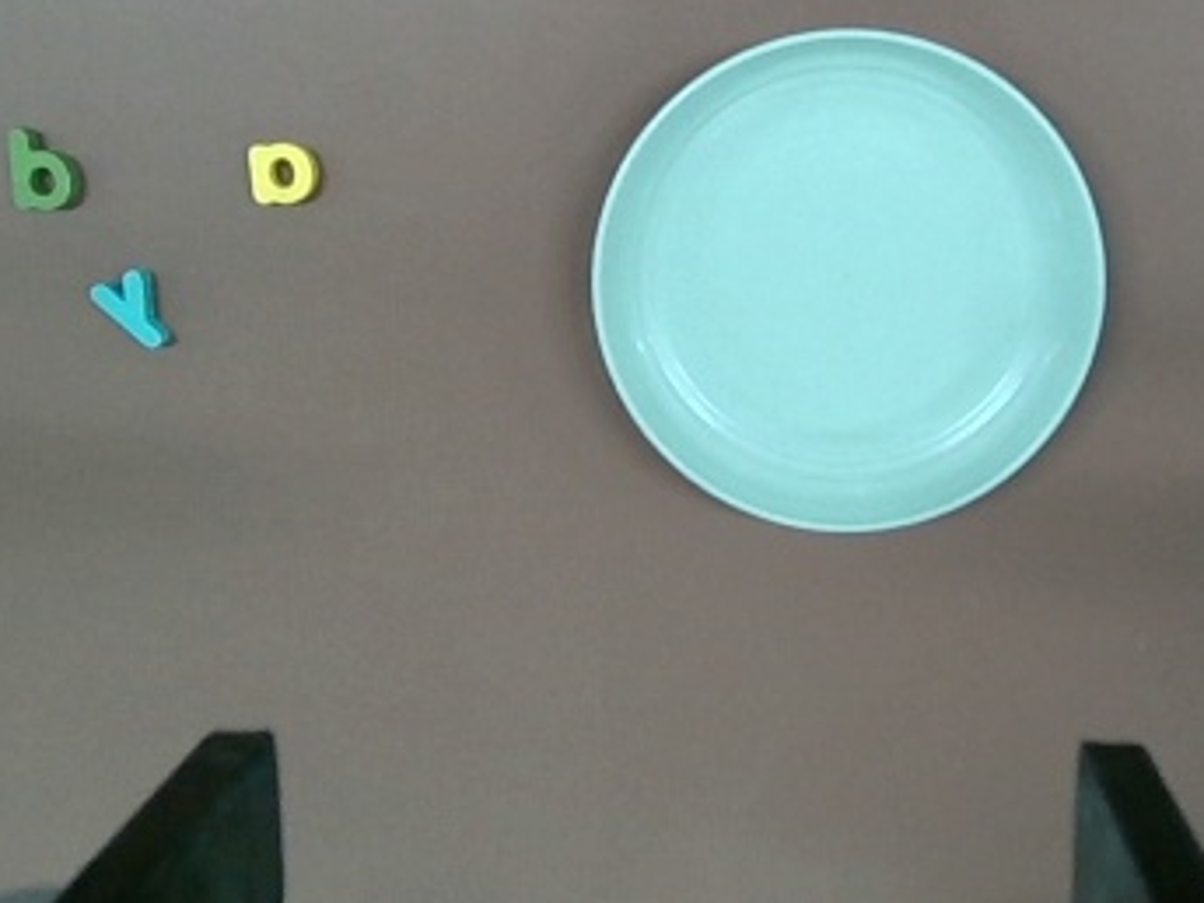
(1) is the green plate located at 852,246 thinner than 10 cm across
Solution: No
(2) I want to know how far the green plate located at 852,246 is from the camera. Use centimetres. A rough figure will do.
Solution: 54 cm
